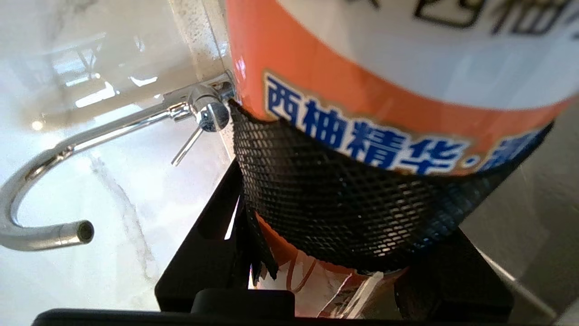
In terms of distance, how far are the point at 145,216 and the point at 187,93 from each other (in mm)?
306

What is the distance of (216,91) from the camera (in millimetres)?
429

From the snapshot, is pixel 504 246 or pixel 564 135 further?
pixel 504 246

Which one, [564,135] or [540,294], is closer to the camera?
[564,135]

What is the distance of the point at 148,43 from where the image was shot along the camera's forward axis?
0.44 metres

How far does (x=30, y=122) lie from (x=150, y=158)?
0.18m

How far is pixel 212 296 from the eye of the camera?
0.217 feet

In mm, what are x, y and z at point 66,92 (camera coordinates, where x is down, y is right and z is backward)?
(-109, -329, -426)

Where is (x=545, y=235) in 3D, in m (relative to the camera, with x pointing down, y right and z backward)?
(0.081, 0.297, -0.337)

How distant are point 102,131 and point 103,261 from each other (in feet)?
1.14

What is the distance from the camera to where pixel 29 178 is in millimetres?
366

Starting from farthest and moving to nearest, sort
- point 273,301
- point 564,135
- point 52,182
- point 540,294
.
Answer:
point 52,182 > point 540,294 > point 564,135 > point 273,301

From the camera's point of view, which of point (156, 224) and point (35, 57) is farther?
point (156, 224)

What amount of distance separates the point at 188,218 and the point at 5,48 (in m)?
0.41

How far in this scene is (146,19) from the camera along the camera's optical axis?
42.1 cm

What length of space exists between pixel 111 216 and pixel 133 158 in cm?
13.4

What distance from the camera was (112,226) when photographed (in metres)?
0.58

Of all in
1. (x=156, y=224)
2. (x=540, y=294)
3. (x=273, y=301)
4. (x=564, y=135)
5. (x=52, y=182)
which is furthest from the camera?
(x=156, y=224)

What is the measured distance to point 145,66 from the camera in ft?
1.49

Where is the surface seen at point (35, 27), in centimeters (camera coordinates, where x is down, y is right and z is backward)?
(-17.9, -33.0, -37.6)

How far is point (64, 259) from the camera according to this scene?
0.56 m

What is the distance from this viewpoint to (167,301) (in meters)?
0.07

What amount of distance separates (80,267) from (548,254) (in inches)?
30.66
